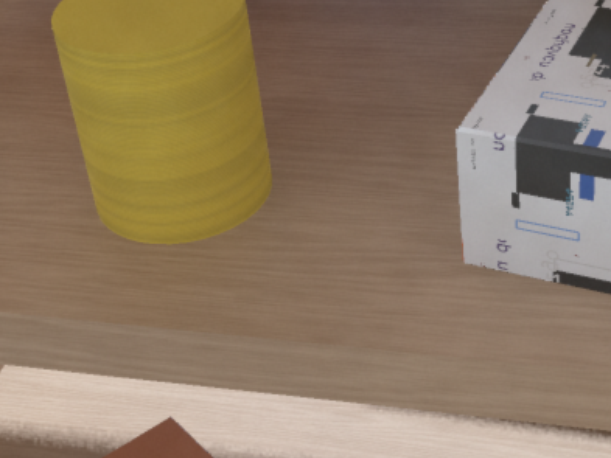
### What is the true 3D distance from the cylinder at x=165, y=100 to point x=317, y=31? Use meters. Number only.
0.116

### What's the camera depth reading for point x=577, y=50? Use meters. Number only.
0.308

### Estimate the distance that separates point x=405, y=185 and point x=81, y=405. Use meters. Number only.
0.406

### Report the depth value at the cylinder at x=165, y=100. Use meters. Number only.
0.304

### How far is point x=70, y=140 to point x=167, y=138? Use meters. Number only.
0.072

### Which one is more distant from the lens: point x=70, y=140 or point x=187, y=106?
point x=70, y=140

